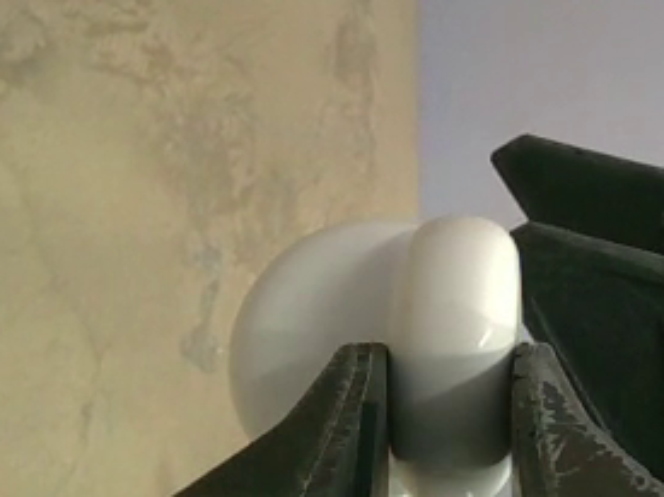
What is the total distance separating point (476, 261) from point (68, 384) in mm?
230

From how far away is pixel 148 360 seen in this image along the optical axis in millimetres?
387

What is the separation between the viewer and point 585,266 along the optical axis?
0.18 meters

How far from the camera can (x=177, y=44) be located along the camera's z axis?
0.41 metres

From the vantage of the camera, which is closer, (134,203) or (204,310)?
(134,203)

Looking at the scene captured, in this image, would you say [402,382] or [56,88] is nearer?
[402,382]

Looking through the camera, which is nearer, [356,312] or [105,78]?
[356,312]

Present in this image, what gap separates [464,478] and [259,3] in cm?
37.5

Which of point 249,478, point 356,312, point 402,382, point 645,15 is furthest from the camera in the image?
point 645,15

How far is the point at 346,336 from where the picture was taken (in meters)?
0.16

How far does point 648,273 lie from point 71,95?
0.752 feet

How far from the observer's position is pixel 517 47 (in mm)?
745

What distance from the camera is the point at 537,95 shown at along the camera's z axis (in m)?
0.74

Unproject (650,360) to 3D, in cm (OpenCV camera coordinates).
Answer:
(6.3, 2.2, 17.9)

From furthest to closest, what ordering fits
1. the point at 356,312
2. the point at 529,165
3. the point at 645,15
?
the point at 645,15
the point at 529,165
the point at 356,312

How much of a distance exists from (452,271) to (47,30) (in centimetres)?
22.8

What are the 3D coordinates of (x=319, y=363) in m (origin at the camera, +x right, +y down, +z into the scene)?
(-0.002, 0.019, 0.163)

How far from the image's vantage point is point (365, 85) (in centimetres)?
62.9

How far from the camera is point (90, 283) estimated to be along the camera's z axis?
35.2cm

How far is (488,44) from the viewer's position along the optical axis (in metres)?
0.75

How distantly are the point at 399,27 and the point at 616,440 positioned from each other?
1.828 feet

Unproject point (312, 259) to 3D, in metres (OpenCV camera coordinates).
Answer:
(-0.003, 0.002, 0.167)
